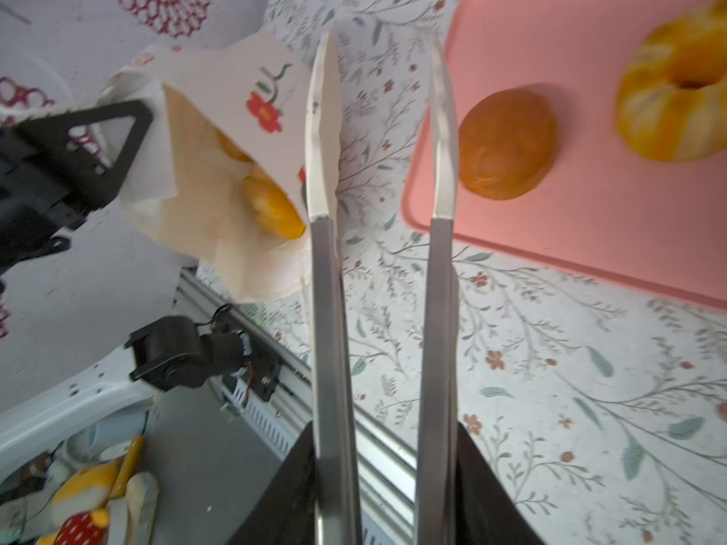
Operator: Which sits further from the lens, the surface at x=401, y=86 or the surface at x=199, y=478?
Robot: surface at x=199, y=478
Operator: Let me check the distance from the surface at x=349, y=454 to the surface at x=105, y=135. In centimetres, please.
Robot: 32.7
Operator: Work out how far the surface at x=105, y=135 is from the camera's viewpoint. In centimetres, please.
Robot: 27.2
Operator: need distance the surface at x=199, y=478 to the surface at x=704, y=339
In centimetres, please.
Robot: 73.1
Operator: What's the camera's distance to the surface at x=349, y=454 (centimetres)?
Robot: 7.4
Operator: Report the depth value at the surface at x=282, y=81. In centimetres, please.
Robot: 31.4
